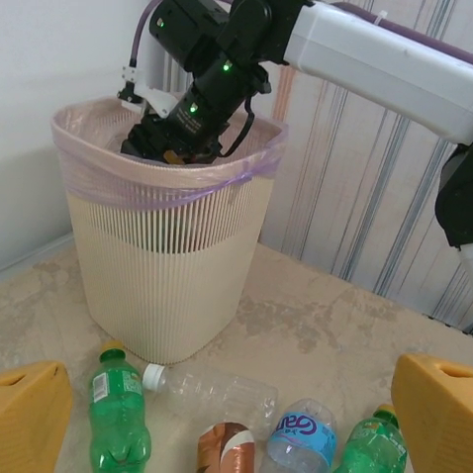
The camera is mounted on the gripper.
Operator: To have a horizontal scan of the image reach the brown bottle at 224,448 only after the green bottle at 118,415, should it begin at the left or right edge?
(1) left
(2) right
Robot: 1
Operator: If a crop mistakenly cut the green bottle at 118,415 out of the photo, which half was kept, right or left?
(1) right
(2) left
Robot: 1
